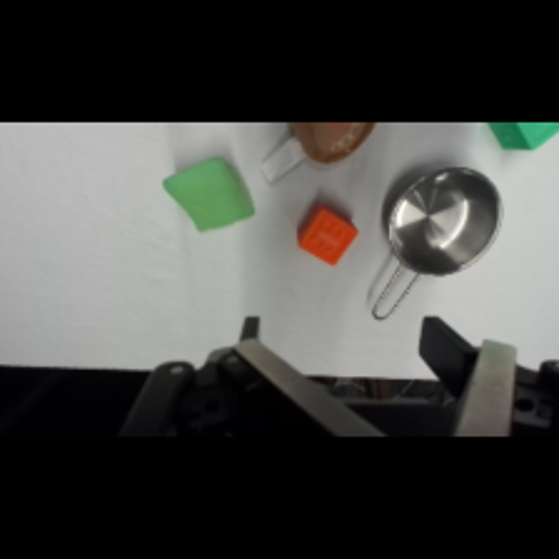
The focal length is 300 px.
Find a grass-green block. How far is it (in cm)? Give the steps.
Location: (213, 193)
Opposite edges: (183, 208), (242, 182)
Span in pixels = sqrt((242 - 183)^2 + (208 - 182)^2) = 64 px
Actual span ≈ 8.2 cm
Depth = focal length * actual span / span in pixels = 300 * 8.2 / 64 = 38.4 cm
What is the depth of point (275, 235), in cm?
43.6
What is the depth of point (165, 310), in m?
0.49
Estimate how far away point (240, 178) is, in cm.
39.9
